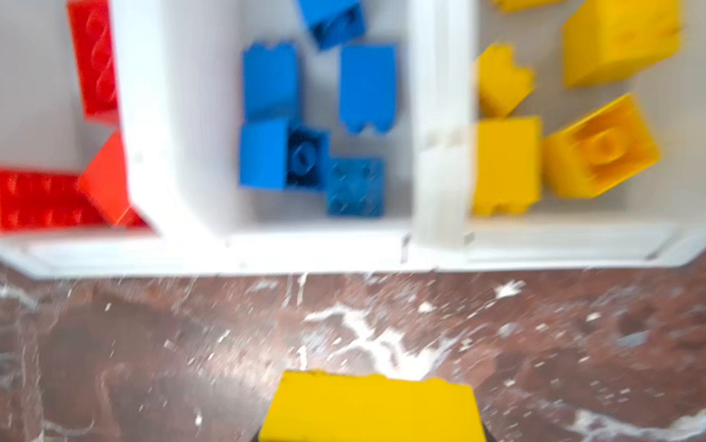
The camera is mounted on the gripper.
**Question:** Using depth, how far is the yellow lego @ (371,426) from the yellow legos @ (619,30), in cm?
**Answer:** 18 cm

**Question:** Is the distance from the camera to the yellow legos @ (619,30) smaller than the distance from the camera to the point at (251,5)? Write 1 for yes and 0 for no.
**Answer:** 1

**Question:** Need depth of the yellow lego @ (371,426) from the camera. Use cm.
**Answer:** 7 cm

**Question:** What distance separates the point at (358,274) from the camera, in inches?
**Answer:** 9 in

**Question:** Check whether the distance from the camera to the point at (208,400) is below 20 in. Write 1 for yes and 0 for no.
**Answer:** 1

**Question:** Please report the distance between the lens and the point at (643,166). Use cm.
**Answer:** 15 cm

